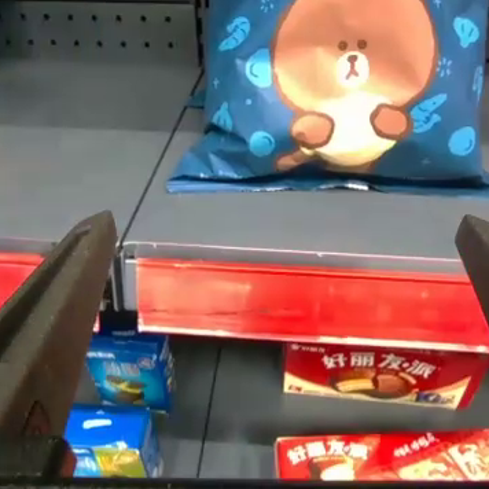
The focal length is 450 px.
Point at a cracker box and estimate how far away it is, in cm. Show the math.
Position in the image: (426, 378)
Endpoints: (285, 370), (480, 382)
Size in the image = sqrt((480 - 285)^2 + (382 - 370)^2) = 195 px
Actual size: about 24.3 cm
Depth = focal length * actual size / size in the image = 450 * 24.3 / 195 = 56.1 cm
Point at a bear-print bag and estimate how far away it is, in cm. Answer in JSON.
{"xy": [344, 72], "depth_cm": 23.6}
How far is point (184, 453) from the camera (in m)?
0.554
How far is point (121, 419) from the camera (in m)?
0.485
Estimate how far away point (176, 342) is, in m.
0.657
